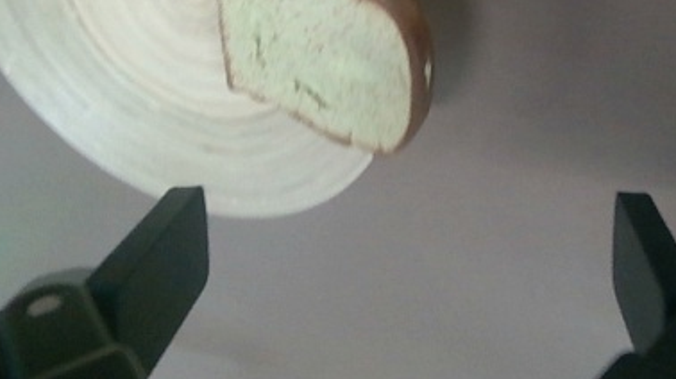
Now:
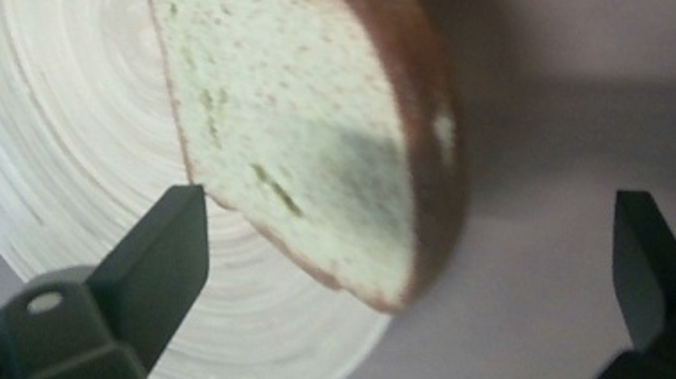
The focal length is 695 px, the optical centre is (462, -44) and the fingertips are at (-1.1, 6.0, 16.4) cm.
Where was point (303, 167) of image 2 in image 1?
[336, 83]
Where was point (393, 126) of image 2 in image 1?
[405, 70]
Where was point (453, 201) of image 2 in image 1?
[426, 102]
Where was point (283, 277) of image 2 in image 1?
[290, 140]
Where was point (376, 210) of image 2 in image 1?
[385, 108]
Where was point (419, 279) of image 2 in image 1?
[404, 140]
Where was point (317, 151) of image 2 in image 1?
[349, 77]
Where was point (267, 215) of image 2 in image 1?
[300, 106]
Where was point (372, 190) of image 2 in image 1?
[385, 99]
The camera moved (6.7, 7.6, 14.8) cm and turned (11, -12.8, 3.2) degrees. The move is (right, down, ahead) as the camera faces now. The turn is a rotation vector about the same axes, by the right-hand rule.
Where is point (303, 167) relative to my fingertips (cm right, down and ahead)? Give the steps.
Match in image 1: (336, 83)
Lens distortion: small
Without the rotation = (336, 83) rotated by (-11, 12.8, -3.2) degrees = (502, 228)
Disparity in x = 502 - 303 = 199 px
Pixels from centre = 502 - 462 = 40 px
Depth = (focal length * move right - pixels from centre * move ahead) / disparity = (695 * 6.7 - 40 * 14.8) / 199 = (4656.5 - 592) / 199 = 4064.5 / 199 = 20.4 cm
Right of the camera = (x - centre x) * depth / focal length = (303 - 462) * 20.4 / 695 = -4.7 cm
Down from the camera = (y - centre y) * depth / focal length = (167 - (-44)) * 20.4 / 695 = 6.2 cm
Offset = (right, down, depth) - fingertips = (-4.7, 6.2, 20.4) - (-1.1, 6.0, 16.4) = (-3.6, 0.2, 4.0) cm
Is that point where the fingertips would close? no
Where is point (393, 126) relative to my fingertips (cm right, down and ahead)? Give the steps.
Match in image 1: (405, 70)
Lens distortion: small
Without the rotation = (405, 70) rotated by (-11, 12.8, -3.2) degrees = (573, 214)
Disparity in x = 573 - 393 = 180 px
Pixels from centre = 573 - 462 = 111 px
Depth = (focal length * move right - pixels from centre * move ahead) / disparity = (695 * 6.7 - 111 * 14.8) / 180 = (4656.5 - 1642.8) / 180 = 3013.7 / 180 = 16.7 cm
Right of the camera = (x - centre x) * depth / focal length = (393 - 462) * 16.7 / 695 = -1.7 cm
Down from the camera = (y - centre y) * depth / focal length = (126 - (-44)) * 16.7 / 695 = 4.1 cm
Offset = (right, down, depth) - fingertips = (-1.7, 4.1, 16.7) - (-1.1, 6.0, 16.4) = (-0.6, -1.9, 0.3) cm
Is that point where the fingertips would close? maybe
